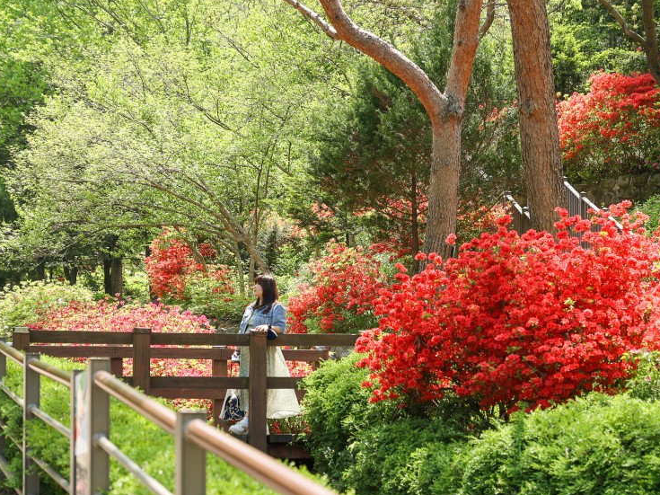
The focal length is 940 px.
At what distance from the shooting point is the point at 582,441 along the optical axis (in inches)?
207

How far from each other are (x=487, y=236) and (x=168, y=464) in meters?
4.51

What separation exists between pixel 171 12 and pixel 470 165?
19.8 meters

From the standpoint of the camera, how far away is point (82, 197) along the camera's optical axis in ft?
79.3

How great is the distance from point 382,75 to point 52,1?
23131mm

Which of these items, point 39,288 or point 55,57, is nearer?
point 39,288

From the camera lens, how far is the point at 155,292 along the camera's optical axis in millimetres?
30017

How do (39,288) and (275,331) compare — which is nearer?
(275,331)

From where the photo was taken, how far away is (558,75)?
27.8 meters

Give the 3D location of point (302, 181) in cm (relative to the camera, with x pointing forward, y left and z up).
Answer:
(2140, 63, 149)

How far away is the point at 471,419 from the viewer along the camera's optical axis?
7258 millimetres

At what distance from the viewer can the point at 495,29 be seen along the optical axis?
2162 cm

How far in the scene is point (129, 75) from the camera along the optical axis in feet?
83.6

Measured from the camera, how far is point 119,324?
16.4 metres

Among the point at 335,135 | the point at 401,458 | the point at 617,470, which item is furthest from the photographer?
the point at 335,135

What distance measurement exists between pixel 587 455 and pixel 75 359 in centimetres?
956

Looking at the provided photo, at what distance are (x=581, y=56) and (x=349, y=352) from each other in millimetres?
18735

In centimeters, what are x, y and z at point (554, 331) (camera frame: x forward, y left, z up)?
(682, -163, -61)

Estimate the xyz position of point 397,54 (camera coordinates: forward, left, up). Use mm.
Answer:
(12373, -883, 2530)

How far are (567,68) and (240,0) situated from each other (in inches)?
425

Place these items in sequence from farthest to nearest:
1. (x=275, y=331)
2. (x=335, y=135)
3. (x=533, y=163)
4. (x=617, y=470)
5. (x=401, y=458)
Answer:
(x=335, y=135) > (x=533, y=163) > (x=275, y=331) > (x=401, y=458) > (x=617, y=470)

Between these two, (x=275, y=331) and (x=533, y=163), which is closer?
(x=275, y=331)

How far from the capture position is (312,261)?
22.7 m
